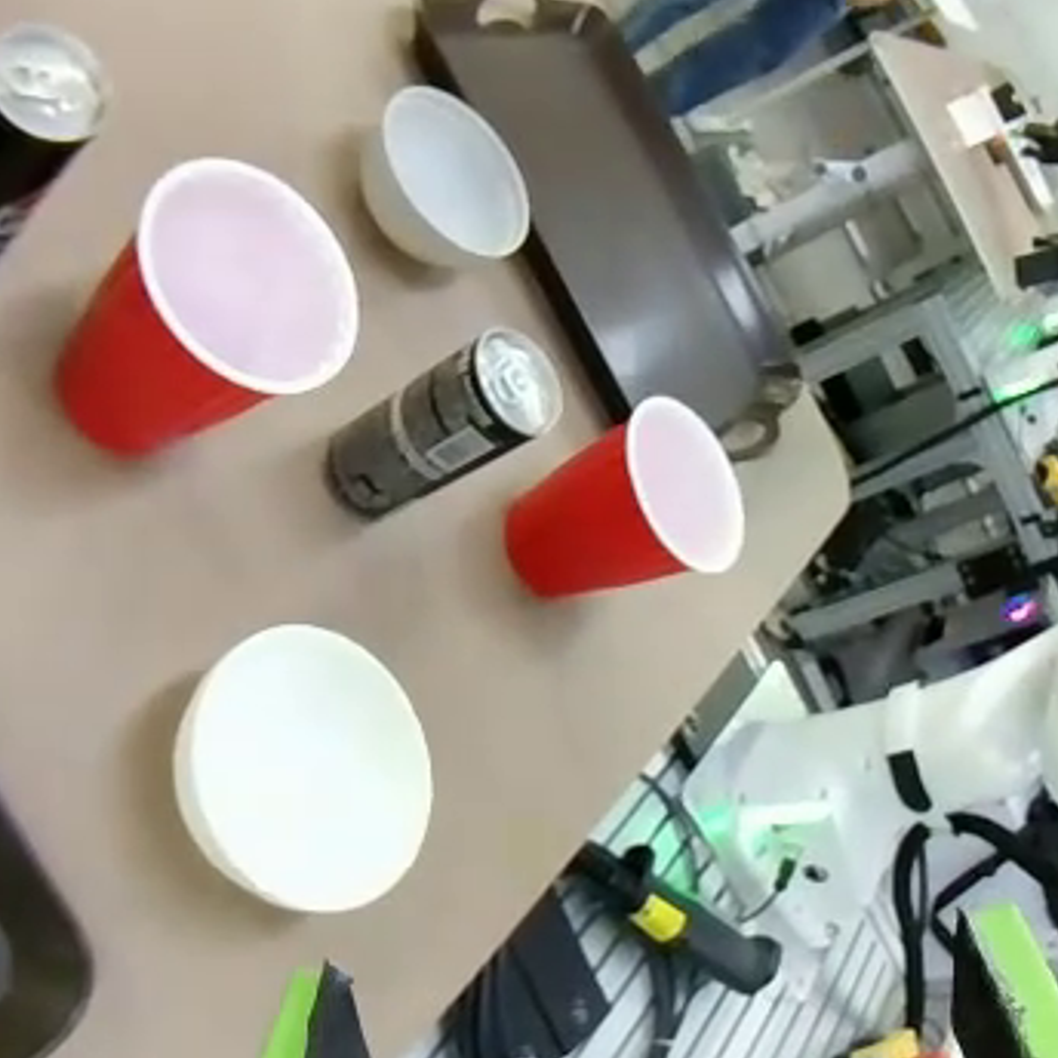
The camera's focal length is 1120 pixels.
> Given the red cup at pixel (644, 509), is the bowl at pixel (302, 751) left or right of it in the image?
left
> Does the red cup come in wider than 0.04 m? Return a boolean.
True
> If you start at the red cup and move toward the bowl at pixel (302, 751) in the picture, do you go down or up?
down
